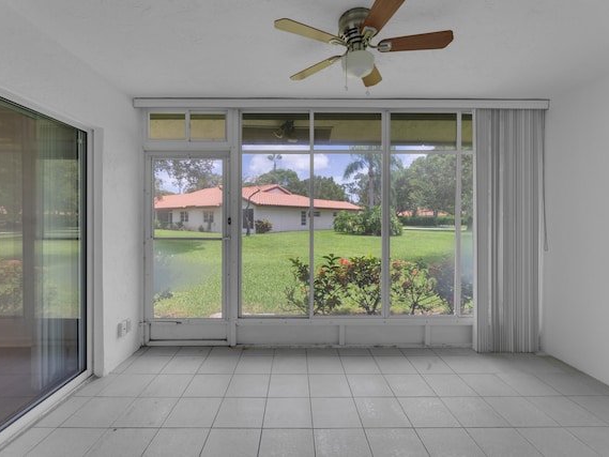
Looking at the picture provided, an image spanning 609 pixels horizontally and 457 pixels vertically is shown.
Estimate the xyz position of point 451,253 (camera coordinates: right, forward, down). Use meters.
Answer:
(1.71, 3.82, 0.29)

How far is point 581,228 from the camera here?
320 centimetres

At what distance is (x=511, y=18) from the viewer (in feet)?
7.22

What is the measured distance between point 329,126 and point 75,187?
265cm

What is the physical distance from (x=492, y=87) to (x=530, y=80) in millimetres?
304

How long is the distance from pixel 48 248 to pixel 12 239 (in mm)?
361

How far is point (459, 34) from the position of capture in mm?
2379

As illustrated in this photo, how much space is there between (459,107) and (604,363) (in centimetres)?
281

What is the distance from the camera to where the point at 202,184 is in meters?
3.77

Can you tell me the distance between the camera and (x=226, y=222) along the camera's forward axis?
12.4 ft

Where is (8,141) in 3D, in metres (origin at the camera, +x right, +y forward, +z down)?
(-1.96, 2.09, -0.57)

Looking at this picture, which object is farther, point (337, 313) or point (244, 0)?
point (337, 313)

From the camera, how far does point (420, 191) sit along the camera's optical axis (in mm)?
3827

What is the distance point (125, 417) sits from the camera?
238 cm

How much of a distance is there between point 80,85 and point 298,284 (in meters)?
2.83

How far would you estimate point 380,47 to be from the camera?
2034 millimetres

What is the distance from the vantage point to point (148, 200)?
373 centimetres

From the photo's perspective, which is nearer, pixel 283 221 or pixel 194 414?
pixel 194 414

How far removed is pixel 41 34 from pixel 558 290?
5.12 meters

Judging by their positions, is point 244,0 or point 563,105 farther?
point 563,105

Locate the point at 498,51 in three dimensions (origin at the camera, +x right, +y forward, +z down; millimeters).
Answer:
(1537, 2614, -1404)

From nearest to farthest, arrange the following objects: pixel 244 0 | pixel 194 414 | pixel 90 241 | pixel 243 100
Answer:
pixel 244 0 < pixel 194 414 < pixel 90 241 < pixel 243 100

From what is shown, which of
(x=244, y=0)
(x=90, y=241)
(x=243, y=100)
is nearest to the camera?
(x=244, y=0)
